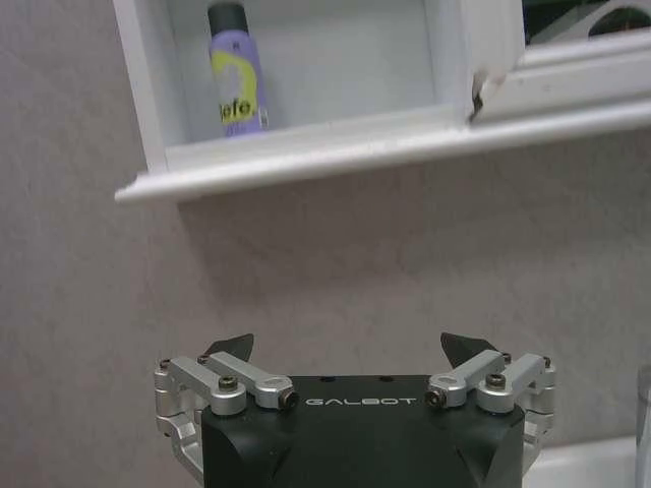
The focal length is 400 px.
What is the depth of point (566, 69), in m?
0.317
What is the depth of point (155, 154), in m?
0.339
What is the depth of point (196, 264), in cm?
45.6
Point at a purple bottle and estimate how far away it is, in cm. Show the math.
Pixel: (234, 51)
Edges: (214, 71), (260, 63)
Apparent size = √((260 - 214)² + (71 - 63)²) = 47 px
Actual size ≈ 4.2 cm
Distance = focal length · actual size / apparent size = 400 · 4.2 / 47 = 35.7 cm
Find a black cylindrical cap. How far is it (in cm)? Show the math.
Pixel: (227, 15)
Edges: (209, 19), (246, 16)
Apparent size = √((246 - 209)² + (19 - 16)²) = 37 px
Actual size ≈ 3.3 cm
Distance = focal length · actual size / apparent size = 400 · 3.3 / 37 = 35.7 cm
